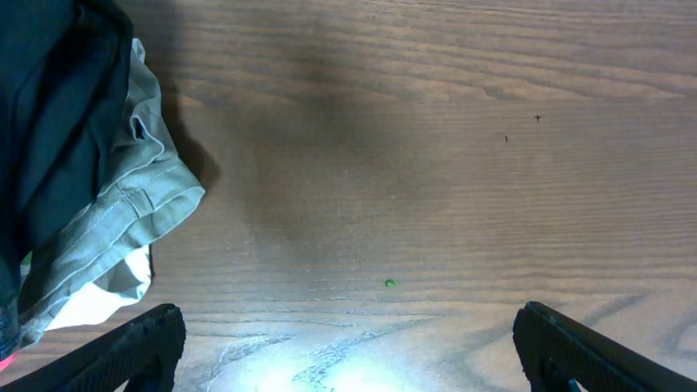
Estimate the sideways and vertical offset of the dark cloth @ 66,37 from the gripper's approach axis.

0.125 meters left, then 0.067 meters up

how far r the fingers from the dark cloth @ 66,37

approximately 0.173 meters

